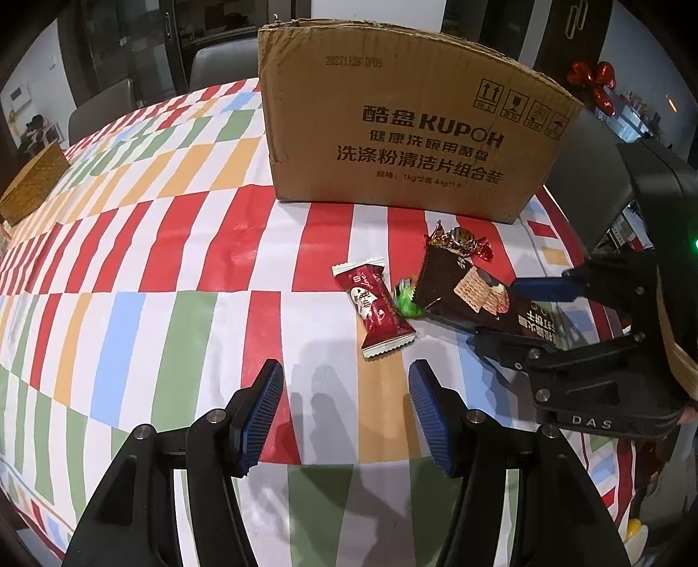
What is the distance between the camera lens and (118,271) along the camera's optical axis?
0.595ft

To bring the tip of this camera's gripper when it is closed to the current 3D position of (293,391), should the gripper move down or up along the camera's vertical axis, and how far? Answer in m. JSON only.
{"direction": "down", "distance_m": 0.021}

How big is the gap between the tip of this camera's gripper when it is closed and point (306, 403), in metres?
0.039

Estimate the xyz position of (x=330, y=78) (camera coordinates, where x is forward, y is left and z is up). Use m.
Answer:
(0.121, 0.009, 0.130)

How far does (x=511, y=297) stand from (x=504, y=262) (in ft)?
0.193

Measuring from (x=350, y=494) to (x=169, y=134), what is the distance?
0.510 metres

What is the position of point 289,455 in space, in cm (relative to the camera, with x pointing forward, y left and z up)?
(13.0, 3.2, -9.0)

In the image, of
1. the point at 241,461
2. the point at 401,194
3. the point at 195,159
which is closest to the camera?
the point at 241,461

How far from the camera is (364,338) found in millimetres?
167

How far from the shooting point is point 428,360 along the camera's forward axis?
0.162 metres

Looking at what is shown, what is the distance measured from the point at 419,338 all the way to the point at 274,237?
0.434 ft

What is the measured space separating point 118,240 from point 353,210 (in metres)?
0.244

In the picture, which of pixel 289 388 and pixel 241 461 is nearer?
pixel 241 461

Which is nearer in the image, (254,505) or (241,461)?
(241,461)

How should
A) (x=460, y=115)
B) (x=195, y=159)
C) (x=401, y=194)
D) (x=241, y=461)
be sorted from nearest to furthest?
(x=241, y=461)
(x=460, y=115)
(x=401, y=194)
(x=195, y=159)

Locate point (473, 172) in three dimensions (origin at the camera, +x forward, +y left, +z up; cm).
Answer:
(17.8, -10.0, 9.8)

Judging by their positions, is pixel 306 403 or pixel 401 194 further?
pixel 401 194

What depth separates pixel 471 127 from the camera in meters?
0.142

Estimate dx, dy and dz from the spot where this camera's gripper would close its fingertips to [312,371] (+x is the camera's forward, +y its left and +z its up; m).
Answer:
(0.025, 0.020, -0.010)

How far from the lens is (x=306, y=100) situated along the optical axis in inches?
5.31

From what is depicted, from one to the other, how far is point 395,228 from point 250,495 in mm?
218

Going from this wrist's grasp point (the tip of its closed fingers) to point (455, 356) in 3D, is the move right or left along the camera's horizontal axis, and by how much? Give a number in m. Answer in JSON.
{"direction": "right", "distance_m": 0.073}

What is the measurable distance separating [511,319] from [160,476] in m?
0.195

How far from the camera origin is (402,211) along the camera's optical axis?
22.3cm

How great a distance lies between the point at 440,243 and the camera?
7.72 inches

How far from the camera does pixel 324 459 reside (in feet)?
0.429

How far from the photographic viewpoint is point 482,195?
19.8 cm
